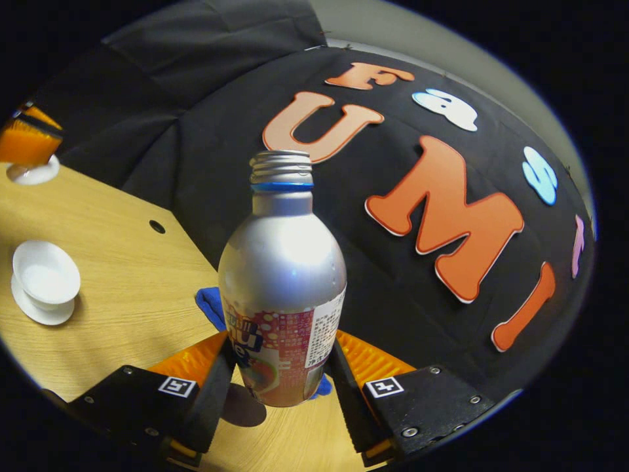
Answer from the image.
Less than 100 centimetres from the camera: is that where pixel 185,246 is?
Yes
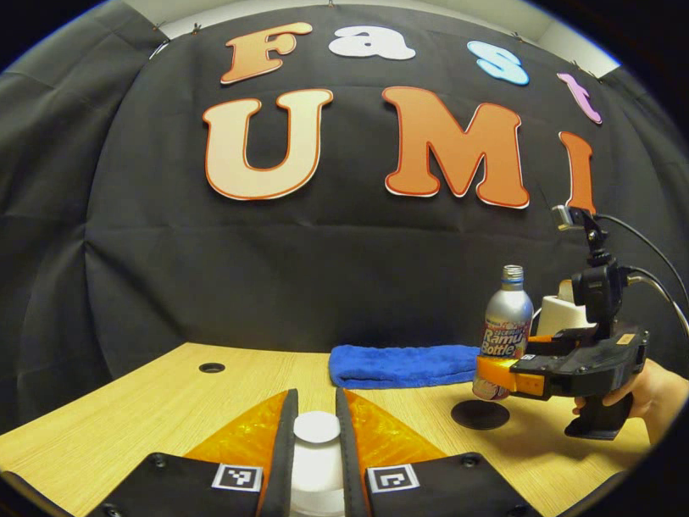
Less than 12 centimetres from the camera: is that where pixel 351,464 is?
Yes
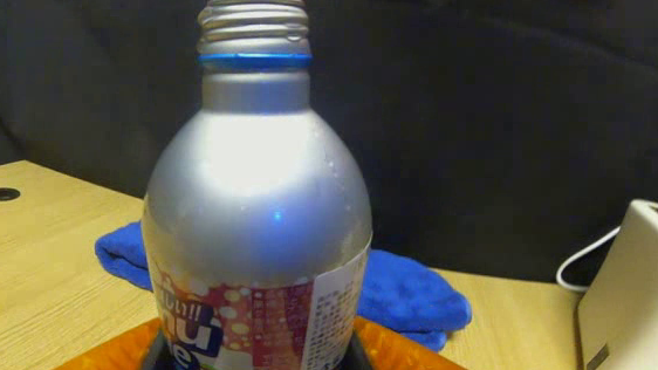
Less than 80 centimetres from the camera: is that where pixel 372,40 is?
Yes
